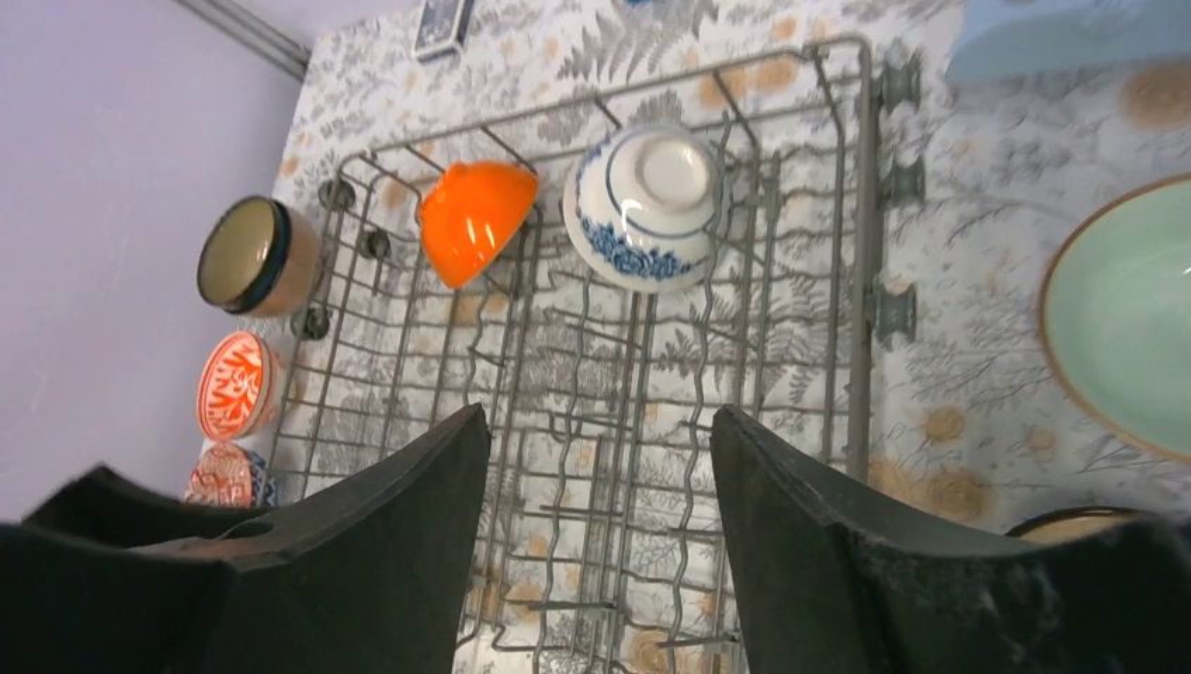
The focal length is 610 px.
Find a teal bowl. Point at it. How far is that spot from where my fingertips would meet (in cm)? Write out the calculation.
Where the fingertips would meet: pixel (598, 418), depth ≈ 14.9 cm
Teal bowl: pixel (1114, 323), depth ≈ 30.7 cm
Forward = object depth - fingertip depth = 30.7 - 14.9 = 15.8 cm
Right of the fingertips ≈ 26.3 cm
Down from the fingertips ≈ -2.9 cm
Total distance = √(forward² + right² + down²) = √(15.8² + 26.3² + (-2.9)²) = 30.8 cm
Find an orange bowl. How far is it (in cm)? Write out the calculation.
Position in the image: (478, 204)
Opposite edges: (432, 266), (508, 165)
Span in the image = √((508 - 432)² + (266 - 165)²) = 126 px
Physical span ≈ 9.8 cm
Depth = focal length × physical span / span in the image = 610 × 9.8 / 126 = 47.4 cm
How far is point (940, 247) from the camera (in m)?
0.359
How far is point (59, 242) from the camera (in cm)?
64.2
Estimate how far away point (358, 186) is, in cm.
67.7
